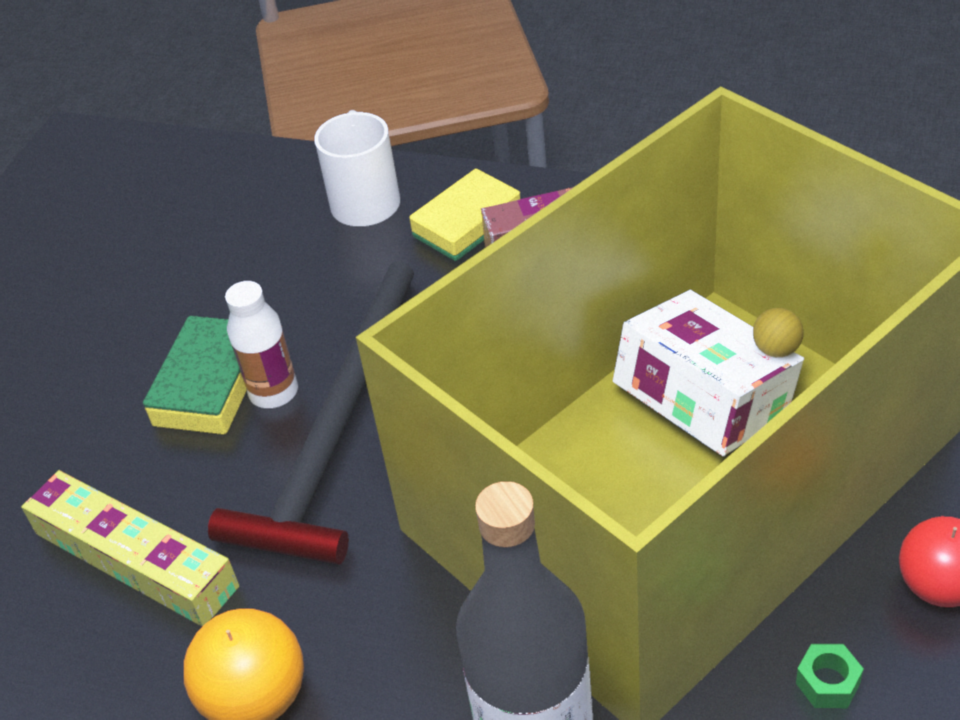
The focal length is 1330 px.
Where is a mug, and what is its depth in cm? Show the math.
Position in the image: (361, 175)
Edge pixels: (346, 114), (371, 224)
Size in the image = sqrt((371 - 346)**2 + (224 - 114)**2) = 113 px
True size ~ 11.2 cm
Depth = focal length * true size / size in the image = 1330 * 11.2 / 113 = 131.8 cm
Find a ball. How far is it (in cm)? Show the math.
Position in the image: (778, 332)
Edge pixels: (752, 333), (803, 333)
Size in the image = 803 - 752 = 51 px
True size ~ 3.9 cm
Depth = focal length * true size / size in the image = 1330 * 3.9 / 51 = 101.7 cm
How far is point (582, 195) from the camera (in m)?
0.997
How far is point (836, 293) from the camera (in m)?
1.089
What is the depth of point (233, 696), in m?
0.906
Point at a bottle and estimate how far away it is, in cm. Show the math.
Position in the image: (259, 347)
Edge pixels: (234, 352), (283, 336)
Size in the image = sqrt((283 - 234)**2 + (352 - 336)**2) = 52 px
True size ~ 4.4 cm
Depth = focal length * true size / size in the image = 1330 * 4.4 / 52 = 112.5 cm
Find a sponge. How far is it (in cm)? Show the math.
Position in the image: (460, 214)
Edge pixels: (426, 243), (505, 184)
Size in the image = sqrt((505 - 426)**2 + (243 - 184)**2) = 99 px
True size ~ 10.0 cm
Depth = focal length * true size / size in the image = 1330 * 10.0 / 99 = 134.3 cm
